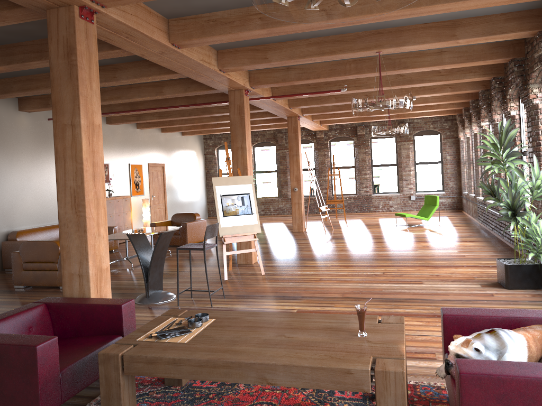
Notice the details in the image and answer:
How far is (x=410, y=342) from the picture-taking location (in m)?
4.15

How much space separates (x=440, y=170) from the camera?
1623 centimetres

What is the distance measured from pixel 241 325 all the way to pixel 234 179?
453 cm

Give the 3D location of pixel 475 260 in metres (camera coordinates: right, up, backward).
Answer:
(3.29, -1.28, -7.56)

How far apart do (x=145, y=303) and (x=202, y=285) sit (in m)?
1.10

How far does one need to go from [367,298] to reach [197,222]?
20.3 ft

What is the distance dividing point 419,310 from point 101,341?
3285 mm

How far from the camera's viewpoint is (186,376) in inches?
103

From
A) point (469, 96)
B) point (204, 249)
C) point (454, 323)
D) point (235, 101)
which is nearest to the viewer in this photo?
point (454, 323)

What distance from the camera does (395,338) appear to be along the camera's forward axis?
2747mm

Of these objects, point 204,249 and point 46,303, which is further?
point 204,249

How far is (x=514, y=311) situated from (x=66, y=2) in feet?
13.5

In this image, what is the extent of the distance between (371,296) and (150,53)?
3979 mm

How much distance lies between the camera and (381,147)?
16762mm

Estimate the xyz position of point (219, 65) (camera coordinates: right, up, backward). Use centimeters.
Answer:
(-74, 168, -676)

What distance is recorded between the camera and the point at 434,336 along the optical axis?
4.28 meters

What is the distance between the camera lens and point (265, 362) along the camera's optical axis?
2.49 metres

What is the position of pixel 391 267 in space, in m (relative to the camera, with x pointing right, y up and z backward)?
(1.90, -1.36, -7.41)

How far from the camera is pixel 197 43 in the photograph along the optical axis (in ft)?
17.8

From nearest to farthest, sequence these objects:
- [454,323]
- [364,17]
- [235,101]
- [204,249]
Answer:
1. [364,17]
2. [454,323]
3. [204,249]
4. [235,101]

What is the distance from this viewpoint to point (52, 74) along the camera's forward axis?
4.05 metres

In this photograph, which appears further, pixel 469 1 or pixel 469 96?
pixel 469 96

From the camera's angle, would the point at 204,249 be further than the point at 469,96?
No
